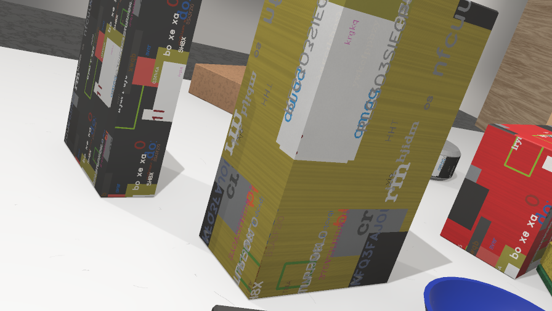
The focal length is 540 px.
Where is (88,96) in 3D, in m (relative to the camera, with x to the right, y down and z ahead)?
(-0.123, -0.039, 0.357)

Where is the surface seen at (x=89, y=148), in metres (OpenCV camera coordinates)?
(-0.120, -0.005, 0.351)

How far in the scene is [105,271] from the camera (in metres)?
0.264

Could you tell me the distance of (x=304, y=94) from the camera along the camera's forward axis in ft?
0.818

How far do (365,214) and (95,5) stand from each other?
0.218m

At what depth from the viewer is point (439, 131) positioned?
0.301 m

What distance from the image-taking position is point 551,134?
458 mm

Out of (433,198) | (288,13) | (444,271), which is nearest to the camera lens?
(288,13)

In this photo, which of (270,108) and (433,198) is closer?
(270,108)

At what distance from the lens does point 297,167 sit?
25.6 centimetres

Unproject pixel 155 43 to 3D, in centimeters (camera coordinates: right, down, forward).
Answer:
(-6.9, -6.4, 31.0)

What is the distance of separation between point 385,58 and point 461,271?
20.0 centimetres

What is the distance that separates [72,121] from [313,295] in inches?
8.21

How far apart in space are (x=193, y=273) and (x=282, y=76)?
4.43 inches

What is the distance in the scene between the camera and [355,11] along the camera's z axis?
0.235 metres

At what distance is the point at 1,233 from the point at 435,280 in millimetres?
231

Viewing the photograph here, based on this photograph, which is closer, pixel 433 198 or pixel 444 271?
pixel 444 271

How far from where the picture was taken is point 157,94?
0.324m

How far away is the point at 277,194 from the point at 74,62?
0.431 metres

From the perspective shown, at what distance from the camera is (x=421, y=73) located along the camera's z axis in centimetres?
27.4

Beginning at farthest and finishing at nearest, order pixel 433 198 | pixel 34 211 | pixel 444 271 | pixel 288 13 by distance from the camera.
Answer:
pixel 433 198
pixel 444 271
pixel 34 211
pixel 288 13

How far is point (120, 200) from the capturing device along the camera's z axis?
336 millimetres
